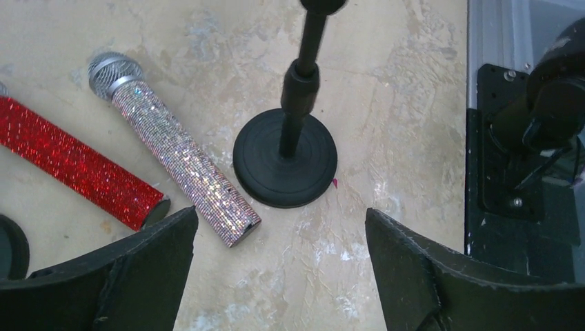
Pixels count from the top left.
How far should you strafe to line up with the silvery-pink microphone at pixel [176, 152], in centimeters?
Measured left/right from the fingertips, the silvery-pink microphone at pixel [176, 152] sits 10.2 cm left.
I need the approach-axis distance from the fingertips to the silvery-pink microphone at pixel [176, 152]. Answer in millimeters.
Projected onto the approach axis, the distance from the fingertips to the silvery-pink microphone at pixel [176, 152] comes to 110 mm.
